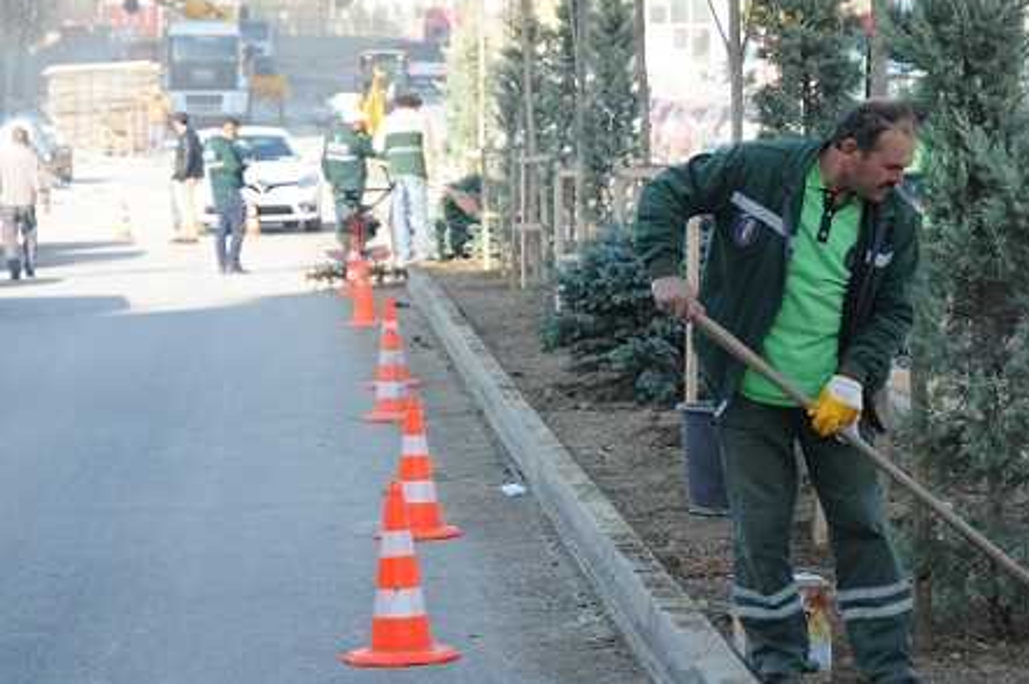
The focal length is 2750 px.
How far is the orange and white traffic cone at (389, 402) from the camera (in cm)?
1704.7
